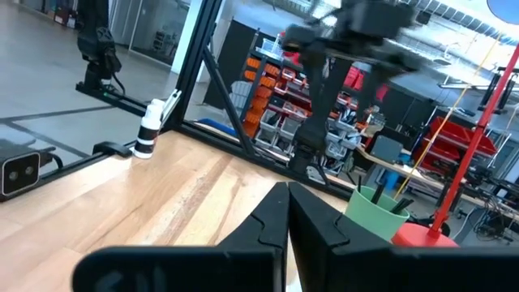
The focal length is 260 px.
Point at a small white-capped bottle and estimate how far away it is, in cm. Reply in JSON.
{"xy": [150, 122], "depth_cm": 47.8}
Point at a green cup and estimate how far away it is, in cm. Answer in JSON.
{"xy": [371, 215], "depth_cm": 37.4}
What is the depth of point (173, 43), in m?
4.662
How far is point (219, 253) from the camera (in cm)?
3.5
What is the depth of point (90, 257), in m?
0.035
